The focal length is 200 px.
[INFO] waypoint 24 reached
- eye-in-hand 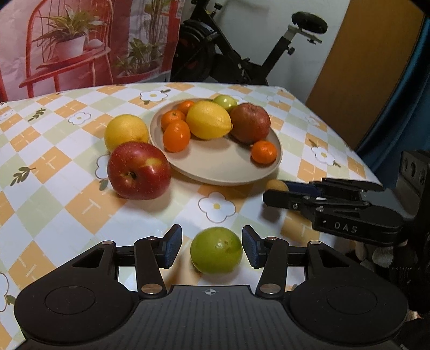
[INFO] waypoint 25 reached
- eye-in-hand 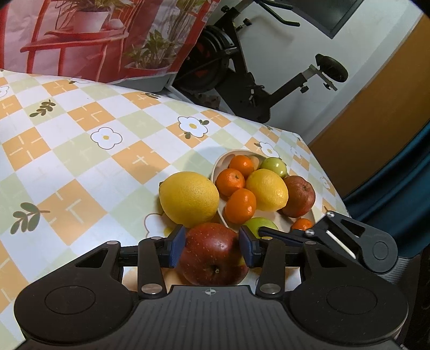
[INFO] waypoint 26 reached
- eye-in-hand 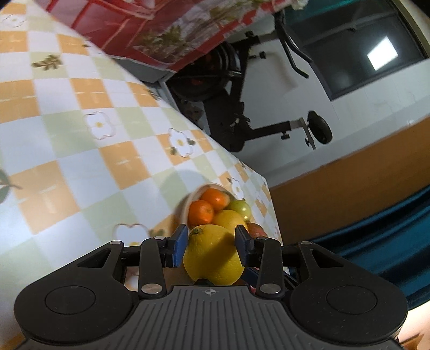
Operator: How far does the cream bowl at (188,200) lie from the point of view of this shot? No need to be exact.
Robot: About 10 inches from the camera.
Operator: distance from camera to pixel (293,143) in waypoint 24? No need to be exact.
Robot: I'd say 14 inches.
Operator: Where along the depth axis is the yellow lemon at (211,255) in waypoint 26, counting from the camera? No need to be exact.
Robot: It's 6 inches away.
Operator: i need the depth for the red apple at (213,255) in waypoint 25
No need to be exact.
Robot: 6 inches from the camera.
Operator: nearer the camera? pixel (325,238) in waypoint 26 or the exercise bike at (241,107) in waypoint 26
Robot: Pixel (325,238) in waypoint 26 is closer.
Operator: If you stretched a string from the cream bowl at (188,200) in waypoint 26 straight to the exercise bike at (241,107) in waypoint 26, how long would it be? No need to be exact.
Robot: Around 35 inches.
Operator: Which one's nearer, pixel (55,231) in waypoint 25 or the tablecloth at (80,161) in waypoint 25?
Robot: Pixel (55,231) in waypoint 25 is closest.
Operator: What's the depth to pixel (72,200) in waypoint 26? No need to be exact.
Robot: Approximately 6 inches.
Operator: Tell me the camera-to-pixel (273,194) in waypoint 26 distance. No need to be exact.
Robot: Maybe 37 inches.
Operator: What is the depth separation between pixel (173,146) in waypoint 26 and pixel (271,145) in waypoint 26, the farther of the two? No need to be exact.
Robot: Pixel (271,145) in waypoint 26 is farther by 44 inches.
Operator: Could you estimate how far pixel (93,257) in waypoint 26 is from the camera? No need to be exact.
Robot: The camera is 3 inches from pixel (93,257) in waypoint 26.
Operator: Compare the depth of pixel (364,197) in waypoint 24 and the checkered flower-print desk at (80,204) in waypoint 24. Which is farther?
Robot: Looks like the checkered flower-print desk at (80,204) in waypoint 24.
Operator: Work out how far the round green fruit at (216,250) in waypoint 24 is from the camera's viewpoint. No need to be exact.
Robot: Approximately 6 inches.
